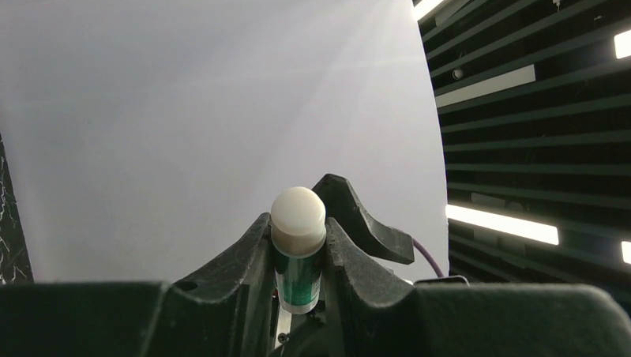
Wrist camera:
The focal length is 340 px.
est. distance the point at (554, 167) to the glue stick at (297, 257) (cm): 228
distance from camera to the glue stick at (297, 257) (cm): 12
dist the point at (447, 84) to the point at (421, 347) (cm): 295
depth reading for the point at (421, 347) (cm): 4
point-to-point distance the point at (268, 150)–the point at (159, 262) (cm): 35
